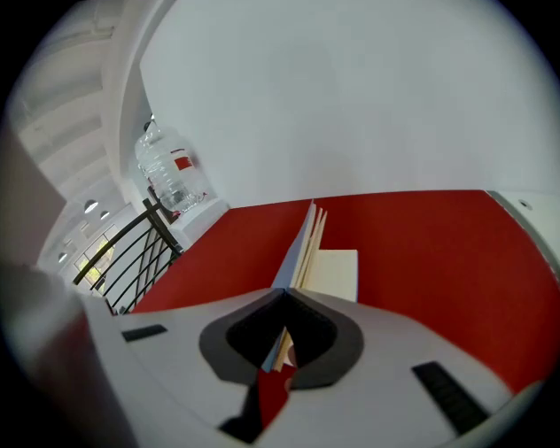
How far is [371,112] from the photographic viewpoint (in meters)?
0.257

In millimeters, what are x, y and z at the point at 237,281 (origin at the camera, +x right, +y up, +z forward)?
(-102, -136, 297)

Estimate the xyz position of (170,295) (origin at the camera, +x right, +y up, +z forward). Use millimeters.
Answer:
(-341, -223, 321)

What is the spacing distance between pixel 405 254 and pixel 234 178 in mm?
677

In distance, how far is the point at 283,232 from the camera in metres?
0.392

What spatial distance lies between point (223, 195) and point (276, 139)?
441 millimetres

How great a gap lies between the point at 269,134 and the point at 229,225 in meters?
0.405

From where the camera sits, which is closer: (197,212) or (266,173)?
(266,173)

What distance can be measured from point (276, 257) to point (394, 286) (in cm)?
25.0

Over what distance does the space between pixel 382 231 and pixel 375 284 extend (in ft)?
0.447

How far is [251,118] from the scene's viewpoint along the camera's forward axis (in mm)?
403

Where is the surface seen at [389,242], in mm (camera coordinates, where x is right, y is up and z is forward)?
(227, -38, 230)

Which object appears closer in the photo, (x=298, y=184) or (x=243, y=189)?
(x=298, y=184)

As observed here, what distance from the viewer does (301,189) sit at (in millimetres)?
502

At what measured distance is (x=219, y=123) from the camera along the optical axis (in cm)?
45.8

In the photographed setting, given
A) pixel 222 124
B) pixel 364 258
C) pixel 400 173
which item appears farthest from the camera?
pixel 222 124

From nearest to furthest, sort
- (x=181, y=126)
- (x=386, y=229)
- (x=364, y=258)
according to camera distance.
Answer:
(x=364, y=258) < (x=386, y=229) < (x=181, y=126)

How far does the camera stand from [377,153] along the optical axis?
0.316 metres

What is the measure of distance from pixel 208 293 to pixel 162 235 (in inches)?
78.40

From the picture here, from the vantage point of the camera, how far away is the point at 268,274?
283 mm

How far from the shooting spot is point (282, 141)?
1.373ft

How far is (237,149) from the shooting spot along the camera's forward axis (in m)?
0.506

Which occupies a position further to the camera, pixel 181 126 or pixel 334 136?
pixel 181 126
